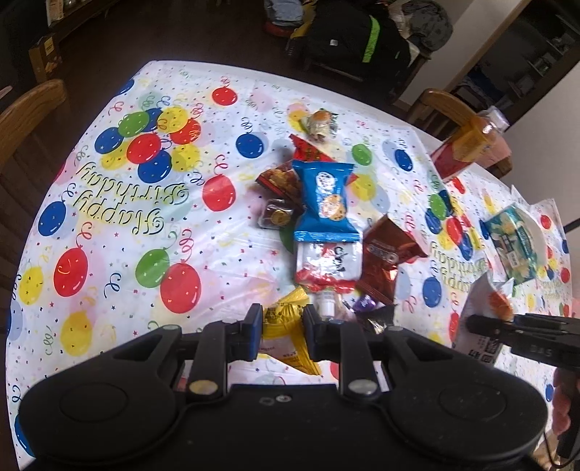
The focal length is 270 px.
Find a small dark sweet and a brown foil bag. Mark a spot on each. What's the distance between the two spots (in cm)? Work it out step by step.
Small dark sweet: pixel (273, 215), depth ≈ 28.1 cm
Brown foil bag: pixel (383, 257), depth ≈ 28.8 cm
Gap across the image ≈ 13.0 cm
Depth gap = 28.8 - 28.1 = 0.7 cm
Straight-line distance = √(gap across the image² + depth gap²) = √(13.0² + 0.7²) = 13.0 cm
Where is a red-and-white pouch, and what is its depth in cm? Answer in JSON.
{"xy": [327, 264], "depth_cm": 28.0}
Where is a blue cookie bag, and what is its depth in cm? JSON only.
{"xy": [326, 202], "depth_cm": 25.5}
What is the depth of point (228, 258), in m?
0.277
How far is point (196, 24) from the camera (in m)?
1.626
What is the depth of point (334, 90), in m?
1.642
